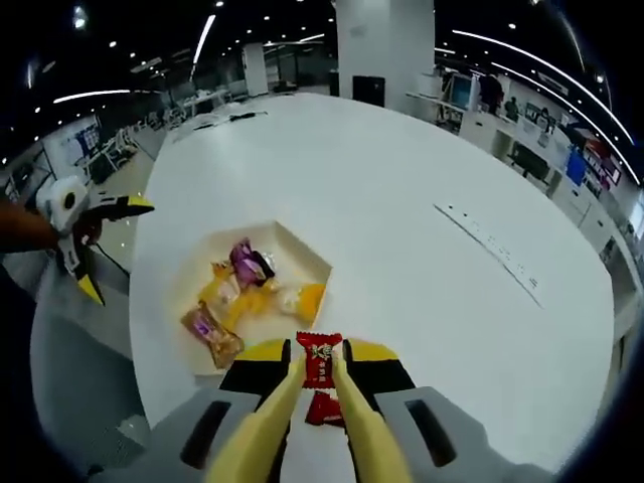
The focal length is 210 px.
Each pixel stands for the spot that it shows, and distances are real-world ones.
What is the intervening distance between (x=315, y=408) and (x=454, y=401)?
153 millimetres

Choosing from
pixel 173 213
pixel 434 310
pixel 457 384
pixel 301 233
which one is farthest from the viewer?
pixel 173 213

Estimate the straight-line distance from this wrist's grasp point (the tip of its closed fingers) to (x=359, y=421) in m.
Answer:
0.081

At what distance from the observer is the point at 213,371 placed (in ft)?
0.536

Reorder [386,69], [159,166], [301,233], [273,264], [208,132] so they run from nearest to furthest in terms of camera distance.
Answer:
[273,264] → [301,233] → [159,166] → [208,132] → [386,69]

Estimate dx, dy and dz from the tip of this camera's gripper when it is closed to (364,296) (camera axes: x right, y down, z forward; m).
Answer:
(0.046, 0.005, 0.124)

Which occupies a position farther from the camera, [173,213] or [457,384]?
[173,213]

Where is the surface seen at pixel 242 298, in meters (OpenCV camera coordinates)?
(-0.086, 0.058, 0.225)

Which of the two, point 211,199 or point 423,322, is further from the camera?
point 211,199

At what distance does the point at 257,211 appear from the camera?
0.370 metres

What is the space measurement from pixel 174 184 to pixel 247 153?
233 mm

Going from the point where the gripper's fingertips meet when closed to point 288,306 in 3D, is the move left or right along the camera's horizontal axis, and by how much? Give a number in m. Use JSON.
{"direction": "left", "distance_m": 0.044}

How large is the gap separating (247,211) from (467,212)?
0.434 m

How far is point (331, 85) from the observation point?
2.703 m

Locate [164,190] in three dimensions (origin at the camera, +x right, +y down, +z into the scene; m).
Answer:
(-0.431, -0.157, 0.468)

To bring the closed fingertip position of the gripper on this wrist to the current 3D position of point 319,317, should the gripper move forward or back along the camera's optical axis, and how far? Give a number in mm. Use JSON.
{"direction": "forward", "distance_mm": 108}

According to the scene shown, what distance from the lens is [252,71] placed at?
400.8 cm

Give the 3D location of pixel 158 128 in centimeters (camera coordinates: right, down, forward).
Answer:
(-428.0, -317.9, 382.1)

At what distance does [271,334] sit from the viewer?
217 millimetres

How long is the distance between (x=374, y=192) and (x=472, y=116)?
2.038 m

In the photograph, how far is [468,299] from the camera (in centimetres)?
23.3

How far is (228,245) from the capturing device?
0.977 feet

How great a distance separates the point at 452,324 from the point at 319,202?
0.956ft

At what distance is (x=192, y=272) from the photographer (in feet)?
0.857

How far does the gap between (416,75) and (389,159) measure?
255.8 centimetres

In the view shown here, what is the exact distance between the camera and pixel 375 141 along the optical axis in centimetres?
58.7

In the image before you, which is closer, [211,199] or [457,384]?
[457,384]
